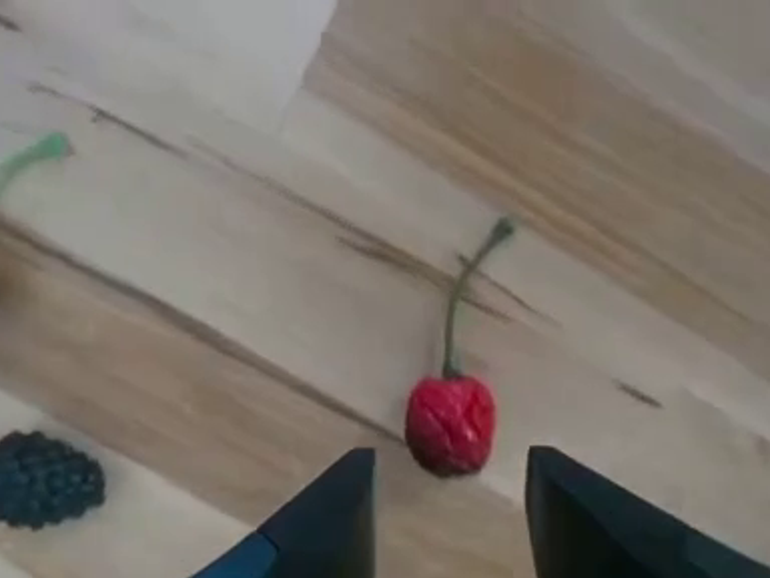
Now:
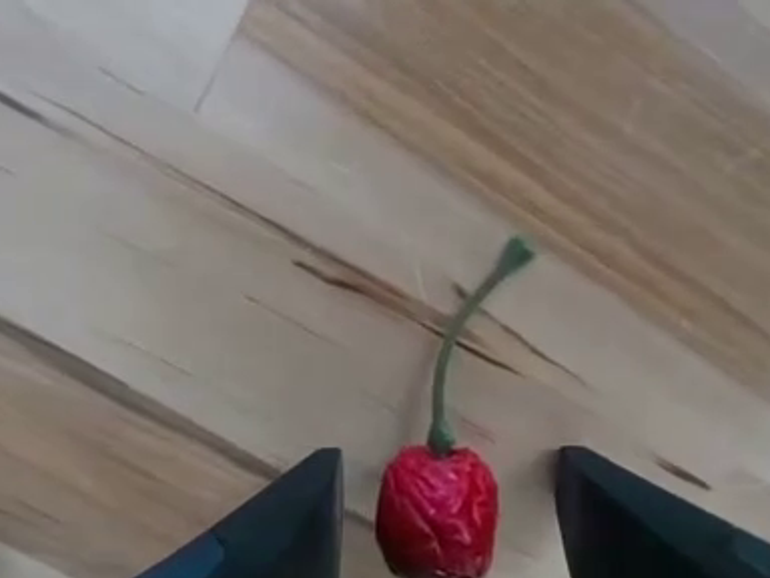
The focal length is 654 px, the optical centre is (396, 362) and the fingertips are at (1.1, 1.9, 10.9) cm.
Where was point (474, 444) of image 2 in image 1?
[476, 372]
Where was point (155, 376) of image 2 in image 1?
[244, 328]
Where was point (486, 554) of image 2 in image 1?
[486, 448]
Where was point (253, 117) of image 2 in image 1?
[315, 138]
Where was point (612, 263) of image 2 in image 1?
[575, 235]
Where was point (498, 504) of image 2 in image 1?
[495, 414]
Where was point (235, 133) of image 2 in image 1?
[303, 150]
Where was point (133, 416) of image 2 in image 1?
[228, 358]
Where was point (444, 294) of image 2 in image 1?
[449, 260]
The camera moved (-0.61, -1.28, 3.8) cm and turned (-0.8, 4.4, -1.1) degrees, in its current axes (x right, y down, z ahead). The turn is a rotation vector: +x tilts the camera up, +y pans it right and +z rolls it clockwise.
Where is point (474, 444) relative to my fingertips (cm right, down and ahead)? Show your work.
In image 1: (476, 372)
Lens distortion: small
With the camera's turn undone = (476, 372) rotated by (0.8, -4.4, 1.1) degrees = (425, 364)
Disparity in y = 364 - 444 = -80 px
Pixels from centre = 364 - 362 = 2 px
Depth = (focal length × move down - pixels from centre × move ahead) / disparity = (654 × (-1.28) - 2 × 3.8) / (-80) = (-837.12 - 7.6) / (-80) = -844.72 / (-80) = 10.6 cm
Right of the camera = (x - centre x) × depth / focal length = (474 - 396) × 10.6 / 654 = 1.3 cm
Down from the camera = (y - centre y) × depth / focal length = (444 - 362) × 10.6 / 654 = 1.3 cm
Offset = (right, down, depth) - fingertips = (1.3, 1.3, 10.6) - (1.1, 1.9, 10.9) = (0.2, -0.6, -0.3) cm
Between the fingers? yes
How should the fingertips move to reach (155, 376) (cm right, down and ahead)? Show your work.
In image 1: (244, 328)
Lens distortion: small
With the camera's turn undone = (244, 328) rotated by (0.8, -4.4, 1.1) degrees = (191, 315)
Disparity in y = 315 - 376 = -61 px
Pixels from centre = 315 - 362 = -47 px
Depth = (focal length × move down - pixels from centre × move ahead) / disparity = (654 × (-1.28) - (-47) × 3.8) / (-61) = (-837.12 - (-178.6)) / (-61) = -658.52 / (-61) = 10.8 cm
Right of the camera = (x - centre x) × depth / focal length = (155 - 396) × 10.8 / 654 = -4.0 cm
Down from the camera = (y - centre y) × depth / focal length = (376 - 362) × 10.8 / 654 = 0.2 cm
Offset = (right, down, depth) - fingertips = (-4.0, 0.2, 10.8) - (1.1, 1.9, 10.9) = (-5.1, -1.7, -0.1) cm
Between the fingers? no
